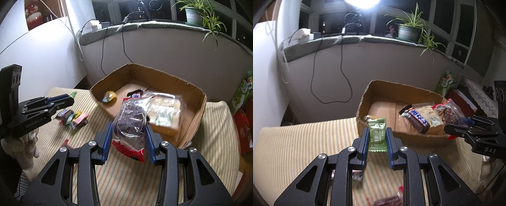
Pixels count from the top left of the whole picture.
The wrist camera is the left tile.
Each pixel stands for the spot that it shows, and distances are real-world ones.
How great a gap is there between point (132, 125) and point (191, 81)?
548 mm

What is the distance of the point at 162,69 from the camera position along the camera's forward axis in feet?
1.639

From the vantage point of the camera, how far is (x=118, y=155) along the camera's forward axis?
0.184m

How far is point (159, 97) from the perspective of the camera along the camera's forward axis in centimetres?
20.5

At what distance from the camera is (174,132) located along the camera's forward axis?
0.522 feet

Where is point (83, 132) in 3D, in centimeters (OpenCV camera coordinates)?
(-11.5, 8.0, 23.5)

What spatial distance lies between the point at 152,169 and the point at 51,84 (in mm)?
632

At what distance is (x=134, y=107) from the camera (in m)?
0.127

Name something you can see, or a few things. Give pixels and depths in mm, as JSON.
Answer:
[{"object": "foil cracker pack", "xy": [165, 109], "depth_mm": 187}, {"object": "striped tablecloth", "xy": [126, 178], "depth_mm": 148}, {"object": "round yellow candy", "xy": [110, 96], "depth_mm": 274}]

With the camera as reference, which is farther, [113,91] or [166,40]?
[166,40]

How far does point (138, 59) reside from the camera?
51.0 cm

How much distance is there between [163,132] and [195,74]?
468mm

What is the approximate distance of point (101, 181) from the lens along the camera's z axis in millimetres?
147

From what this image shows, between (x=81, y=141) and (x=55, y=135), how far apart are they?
11.1 cm

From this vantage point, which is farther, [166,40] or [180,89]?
[166,40]

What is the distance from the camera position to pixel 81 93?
0.352 m

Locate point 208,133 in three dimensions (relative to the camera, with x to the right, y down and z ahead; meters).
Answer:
(0.193, 0.076, 0.162)

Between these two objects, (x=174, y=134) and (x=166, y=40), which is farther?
(x=166, y=40)
